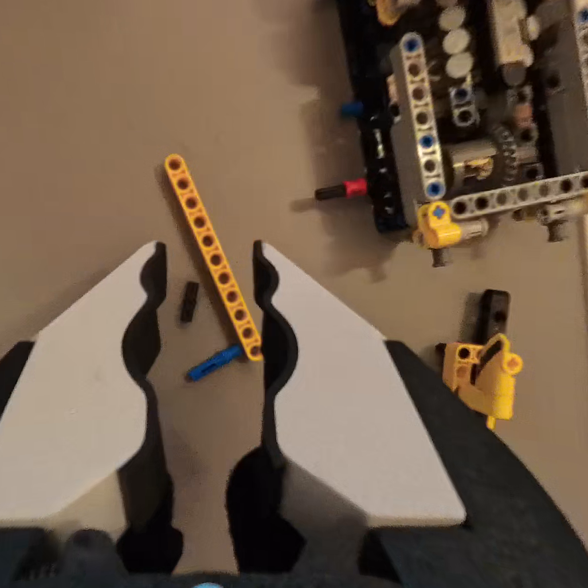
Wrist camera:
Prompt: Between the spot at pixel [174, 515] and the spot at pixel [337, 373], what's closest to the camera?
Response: spot at pixel [337, 373]

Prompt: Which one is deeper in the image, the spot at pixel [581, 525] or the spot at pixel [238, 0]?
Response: spot at pixel [581, 525]

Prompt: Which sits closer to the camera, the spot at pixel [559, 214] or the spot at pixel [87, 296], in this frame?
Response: spot at pixel [87, 296]

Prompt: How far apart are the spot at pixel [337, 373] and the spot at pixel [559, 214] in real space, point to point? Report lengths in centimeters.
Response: 13.8

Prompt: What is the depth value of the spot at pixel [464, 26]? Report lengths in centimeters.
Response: 17.5

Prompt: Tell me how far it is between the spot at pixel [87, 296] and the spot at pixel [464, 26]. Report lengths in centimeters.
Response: 16.0

